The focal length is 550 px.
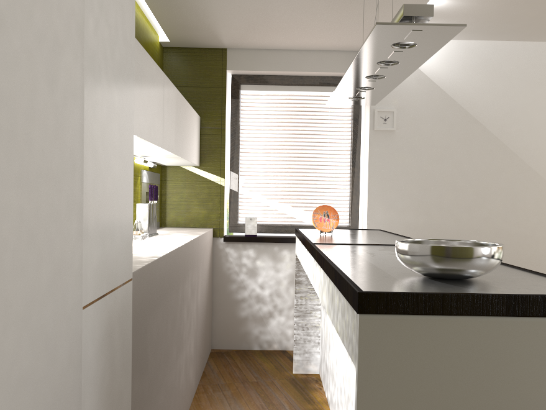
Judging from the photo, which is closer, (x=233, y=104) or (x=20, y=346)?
(x=20, y=346)

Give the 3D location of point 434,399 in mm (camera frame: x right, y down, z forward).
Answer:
(394, 475, 1335)

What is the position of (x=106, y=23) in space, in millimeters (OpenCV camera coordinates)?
(-476, -519, 1585)

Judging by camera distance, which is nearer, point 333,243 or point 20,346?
point 20,346

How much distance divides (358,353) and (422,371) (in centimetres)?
16

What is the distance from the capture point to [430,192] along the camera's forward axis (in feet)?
15.7

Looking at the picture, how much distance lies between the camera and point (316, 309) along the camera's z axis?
14.0 ft

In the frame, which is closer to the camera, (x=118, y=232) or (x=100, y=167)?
(x=100, y=167)

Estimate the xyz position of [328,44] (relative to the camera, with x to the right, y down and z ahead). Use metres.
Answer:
(0.47, -1.35, 4.68)

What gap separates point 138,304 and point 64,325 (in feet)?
2.54

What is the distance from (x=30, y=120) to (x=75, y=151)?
256 mm

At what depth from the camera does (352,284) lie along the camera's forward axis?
57.1 inches

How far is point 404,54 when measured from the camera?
2383mm

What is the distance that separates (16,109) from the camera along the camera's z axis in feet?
3.34

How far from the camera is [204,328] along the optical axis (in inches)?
170

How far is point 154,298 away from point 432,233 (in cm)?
311

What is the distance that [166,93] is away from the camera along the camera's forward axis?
3.25m

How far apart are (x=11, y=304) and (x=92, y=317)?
50 cm

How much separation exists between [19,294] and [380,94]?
2.65m

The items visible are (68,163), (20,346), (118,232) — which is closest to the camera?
(20,346)

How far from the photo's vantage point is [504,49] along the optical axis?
479 centimetres

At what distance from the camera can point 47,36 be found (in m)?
1.16

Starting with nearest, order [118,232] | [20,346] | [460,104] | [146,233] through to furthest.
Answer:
[20,346] < [118,232] < [146,233] < [460,104]
